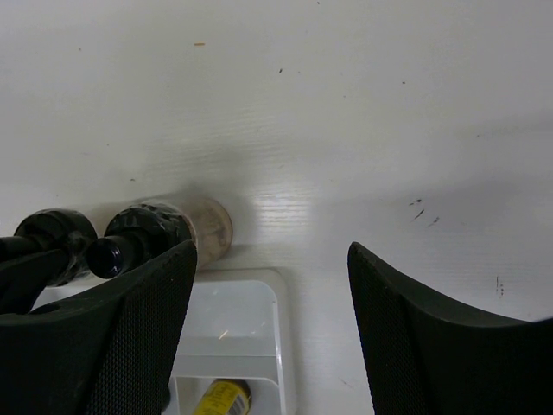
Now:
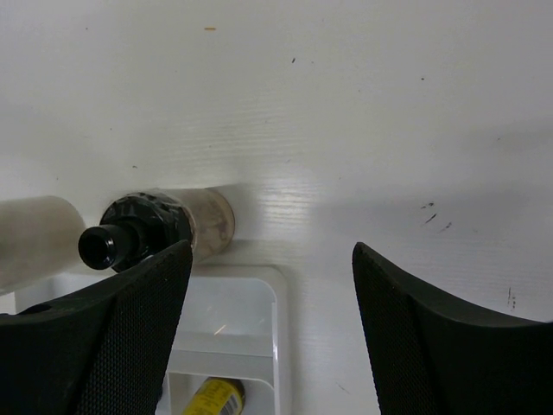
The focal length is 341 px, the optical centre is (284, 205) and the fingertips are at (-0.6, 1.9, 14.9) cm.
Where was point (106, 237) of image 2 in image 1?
[113, 247]
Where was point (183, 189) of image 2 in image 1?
[182, 199]
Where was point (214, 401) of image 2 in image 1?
[222, 402]
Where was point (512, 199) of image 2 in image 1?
[497, 191]
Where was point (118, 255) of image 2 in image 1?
[125, 264]
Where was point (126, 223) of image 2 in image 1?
[130, 233]
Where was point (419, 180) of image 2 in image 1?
[407, 178]
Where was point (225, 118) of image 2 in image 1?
[218, 128]
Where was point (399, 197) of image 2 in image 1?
[389, 195]
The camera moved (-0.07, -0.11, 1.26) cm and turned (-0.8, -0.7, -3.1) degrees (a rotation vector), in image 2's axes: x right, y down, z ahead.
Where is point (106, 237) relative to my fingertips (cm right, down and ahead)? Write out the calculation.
Same point in image 1: (113, 247)
Lens distortion: small, but the parallax is too slight for a reliable depth
Estimated depth ≈ 18.5 cm
Right of the camera = (x − centre x) × depth ÷ focal length = (106 − 284) × 18.5 ÷ 341 = -9.7 cm
Down from the camera = (y − centre y) × depth ÷ focal length = (237 − 205) × 18.5 ÷ 341 = 1.7 cm
Offset = (right, down, depth) − fingertips = (-9.7, 1.7, 18.5) − (-0.6, 1.9, 14.9) = (-9.1, -0.2, 3.6) cm
Between the fingers? no
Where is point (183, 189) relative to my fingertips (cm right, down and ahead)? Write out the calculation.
Same point in image 1: (182, 199)
Lens distortion: small
Without the rotation = (182, 199) rotated by (0.8, 0.7, 3.1) degrees = (187, 189)
Disparity in x = 187 − 183 = 4 px, too small to triangulate
Estimated depth ≈ 28.7 cm
Right of the camera = (x − centre x) × depth ÷ focal length = (183 − 284) × 28.7 ÷ 341 = -8.5 cm
Down from the camera = (y − centre y) × depth ÷ focal length = (189 − 205) × 28.7 ÷ 341 = -1.3 cm
Offset = (right, down, depth) − fingertips = (-8.5, -1.3, 28.7) − (-0.6, 1.9, 14.9) = (-7.9, -3.2, 13.8) cm
Between the fingers? no
